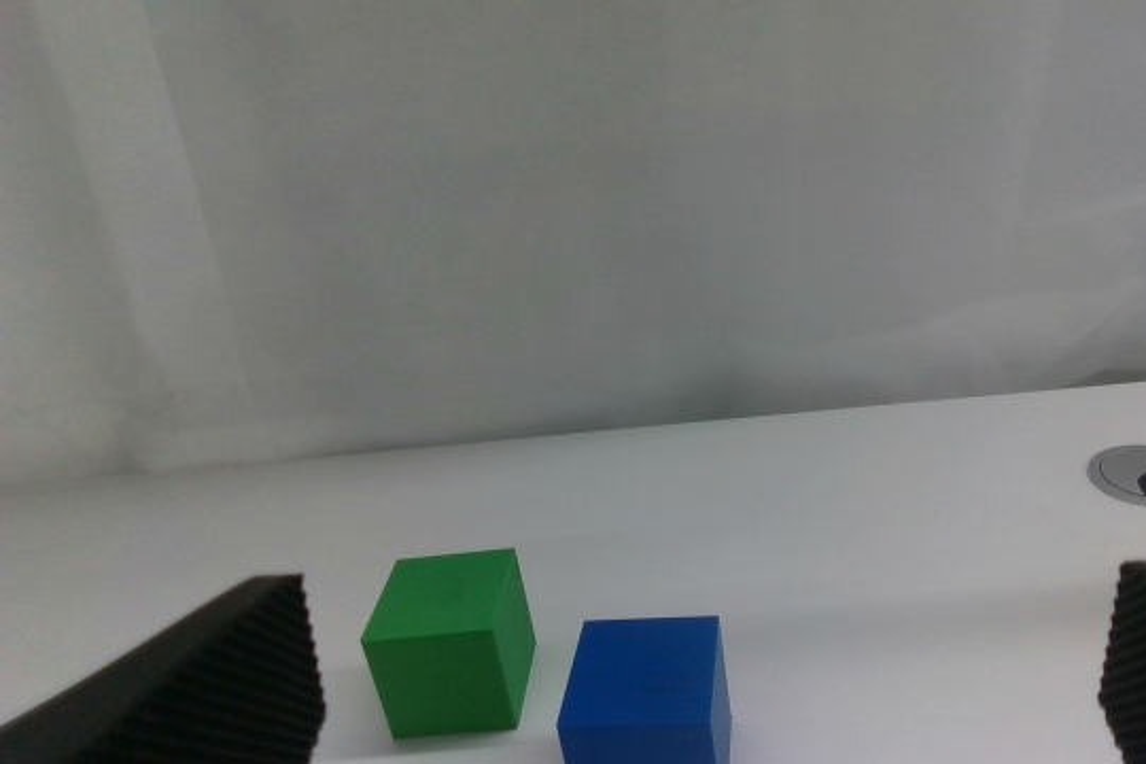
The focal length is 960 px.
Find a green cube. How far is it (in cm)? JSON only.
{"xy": [444, 641], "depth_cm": 35.7}
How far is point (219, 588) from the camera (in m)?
0.490
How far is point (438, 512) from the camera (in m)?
0.533
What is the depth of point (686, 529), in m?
0.488
